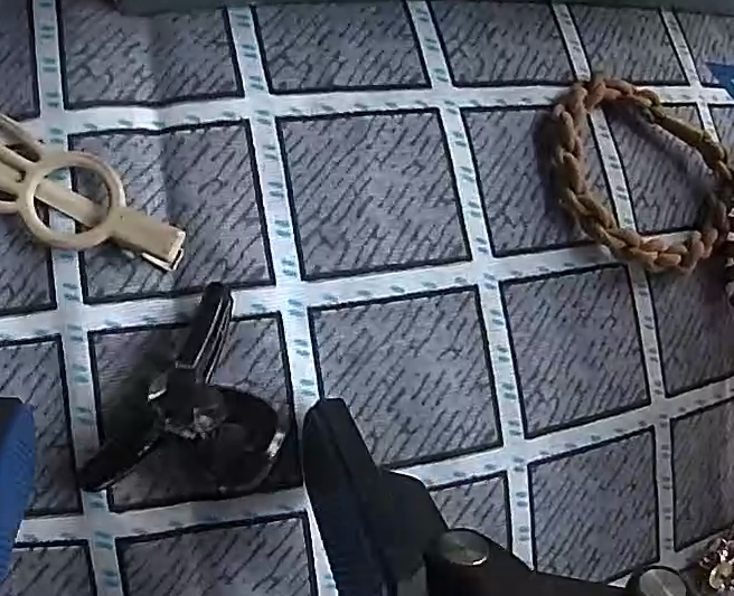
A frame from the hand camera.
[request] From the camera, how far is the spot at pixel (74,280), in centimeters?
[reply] Depth: 12.3cm.
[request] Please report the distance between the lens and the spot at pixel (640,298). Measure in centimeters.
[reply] Maybe 16.4cm.
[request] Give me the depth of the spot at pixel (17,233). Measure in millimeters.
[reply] Roughly 122mm from the viewpoint.
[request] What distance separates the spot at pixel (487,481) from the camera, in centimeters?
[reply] Close to 14.4cm.
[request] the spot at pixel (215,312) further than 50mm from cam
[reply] Yes
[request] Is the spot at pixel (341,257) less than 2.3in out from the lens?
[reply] No
